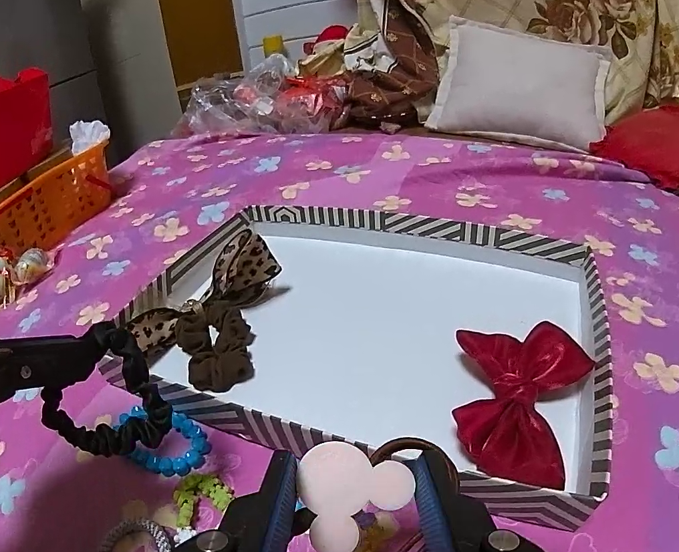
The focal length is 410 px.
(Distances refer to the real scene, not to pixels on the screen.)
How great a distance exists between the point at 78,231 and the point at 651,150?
39.77 inches

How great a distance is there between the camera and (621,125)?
0.704 meters

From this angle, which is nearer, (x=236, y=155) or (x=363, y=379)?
(x=363, y=379)

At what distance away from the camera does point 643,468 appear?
16.7 cm

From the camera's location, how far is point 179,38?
51.22 inches

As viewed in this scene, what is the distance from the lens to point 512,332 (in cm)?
27.0

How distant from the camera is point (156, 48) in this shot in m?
1.362

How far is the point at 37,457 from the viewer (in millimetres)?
220

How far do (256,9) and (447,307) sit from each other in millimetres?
1333

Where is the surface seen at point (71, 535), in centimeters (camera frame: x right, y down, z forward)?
(-16.3, 14.3, 16.9)

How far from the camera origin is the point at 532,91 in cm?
81.1

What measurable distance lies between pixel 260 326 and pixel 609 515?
0.869 feet

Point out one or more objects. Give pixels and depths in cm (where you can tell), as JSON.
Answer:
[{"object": "blue bead bracelet", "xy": [174, 446]}, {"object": "pale three-lobed charm", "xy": [345, 486], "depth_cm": 10.7}]

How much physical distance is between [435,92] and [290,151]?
1.446 ft

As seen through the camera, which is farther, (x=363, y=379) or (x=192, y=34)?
(x=192, y=34)

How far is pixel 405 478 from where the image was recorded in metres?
0.109

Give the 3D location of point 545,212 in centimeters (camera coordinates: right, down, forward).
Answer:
(23.8, -8.3, 43.8)

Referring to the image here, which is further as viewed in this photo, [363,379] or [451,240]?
[451,240]
